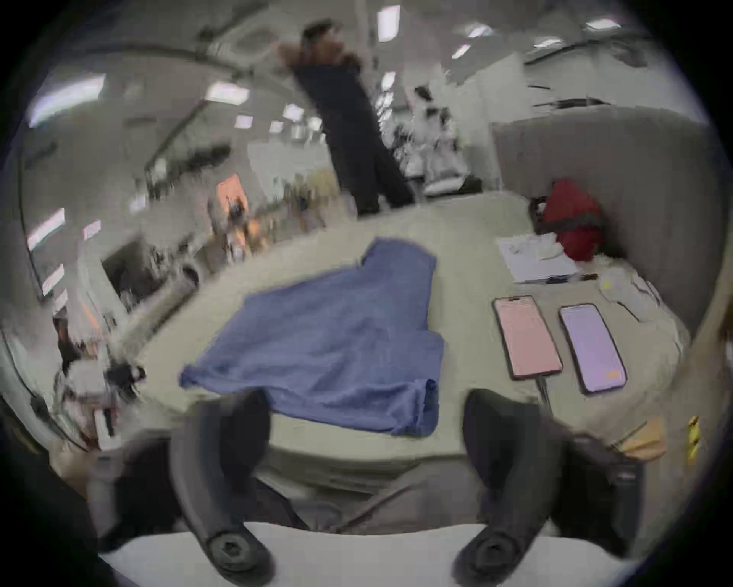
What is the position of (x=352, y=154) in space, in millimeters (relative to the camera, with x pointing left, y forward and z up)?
(77, 1057, 780)

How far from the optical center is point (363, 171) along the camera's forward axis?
1.11 m

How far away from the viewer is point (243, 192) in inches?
241.50

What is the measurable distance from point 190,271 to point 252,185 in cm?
503.7

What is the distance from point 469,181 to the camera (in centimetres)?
209.8

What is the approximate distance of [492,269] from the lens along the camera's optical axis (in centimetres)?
43.8

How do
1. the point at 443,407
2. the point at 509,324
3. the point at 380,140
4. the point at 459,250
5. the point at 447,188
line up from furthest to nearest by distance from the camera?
the point at 447,188 → the point at 380,140 → the point at 459,250 → the point at 509,324 → the point at 443,407

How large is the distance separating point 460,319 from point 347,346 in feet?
0.69

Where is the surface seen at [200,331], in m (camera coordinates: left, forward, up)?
(0.682, 0.713, -0.153)

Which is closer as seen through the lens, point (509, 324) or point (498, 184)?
point (509, 324)

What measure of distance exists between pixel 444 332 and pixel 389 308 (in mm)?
119

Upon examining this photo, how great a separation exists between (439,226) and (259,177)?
7331 mm

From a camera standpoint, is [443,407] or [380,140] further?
[380,140]

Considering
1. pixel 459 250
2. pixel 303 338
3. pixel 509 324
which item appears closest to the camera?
pixel 509 324

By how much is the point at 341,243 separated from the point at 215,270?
2.62m

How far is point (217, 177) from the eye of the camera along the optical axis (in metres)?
5.72

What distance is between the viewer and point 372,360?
34.2 centimetres

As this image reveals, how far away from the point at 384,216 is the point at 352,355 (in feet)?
3.06

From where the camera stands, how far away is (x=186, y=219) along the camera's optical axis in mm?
5583

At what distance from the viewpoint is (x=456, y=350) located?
1.026 ft

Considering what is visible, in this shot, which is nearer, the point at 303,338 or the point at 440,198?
the point at 303,338

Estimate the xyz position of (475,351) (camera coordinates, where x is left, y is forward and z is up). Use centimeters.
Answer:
(-16.6, 29.6, -8.8)

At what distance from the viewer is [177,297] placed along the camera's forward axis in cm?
168.4
